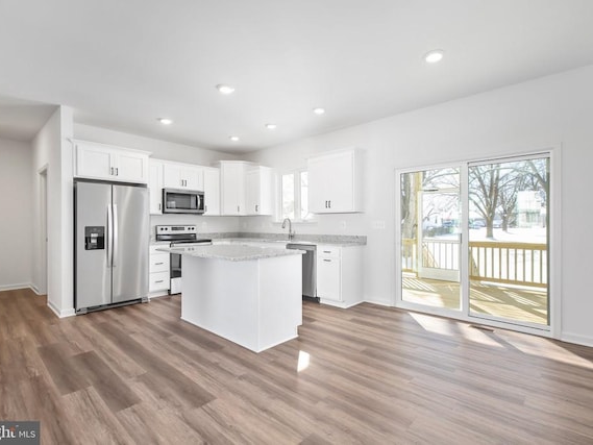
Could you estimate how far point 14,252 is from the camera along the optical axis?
571 cm

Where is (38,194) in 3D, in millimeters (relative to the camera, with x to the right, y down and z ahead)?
(-4462, -484, 5429)

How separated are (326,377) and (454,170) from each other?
9.87 ft

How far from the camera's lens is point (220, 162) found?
20.4 feet

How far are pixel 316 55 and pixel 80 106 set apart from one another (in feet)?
10.5

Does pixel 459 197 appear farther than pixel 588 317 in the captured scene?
Yes

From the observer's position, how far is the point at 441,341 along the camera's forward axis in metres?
3.13

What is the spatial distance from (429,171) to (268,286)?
269cm

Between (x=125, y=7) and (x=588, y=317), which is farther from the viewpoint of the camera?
(x=588, y=317)

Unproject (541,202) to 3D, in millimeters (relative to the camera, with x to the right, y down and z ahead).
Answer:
(2660, -213, 3317)

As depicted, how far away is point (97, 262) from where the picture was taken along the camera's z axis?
4.31 meters

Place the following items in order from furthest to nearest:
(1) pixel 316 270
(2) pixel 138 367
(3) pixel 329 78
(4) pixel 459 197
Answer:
(1) pixel 316 270
(4) pixel 459 197
(3) pixel 329 78
(2) pixel 138 367

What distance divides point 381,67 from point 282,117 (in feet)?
5.83

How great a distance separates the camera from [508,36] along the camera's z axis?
8.13ft

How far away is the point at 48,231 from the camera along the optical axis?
15.3 ft

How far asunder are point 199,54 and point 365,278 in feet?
11.9

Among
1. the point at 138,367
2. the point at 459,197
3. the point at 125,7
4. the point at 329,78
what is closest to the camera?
the point at 125,7

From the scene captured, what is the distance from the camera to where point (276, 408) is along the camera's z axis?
6.70 ft

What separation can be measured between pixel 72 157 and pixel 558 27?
212 inches

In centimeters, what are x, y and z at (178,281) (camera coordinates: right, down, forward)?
(-199, 101, 529)

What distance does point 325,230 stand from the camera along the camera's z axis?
532 centimetres

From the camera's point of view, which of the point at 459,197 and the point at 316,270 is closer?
the point at 459,197

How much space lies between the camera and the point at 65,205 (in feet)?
13.4
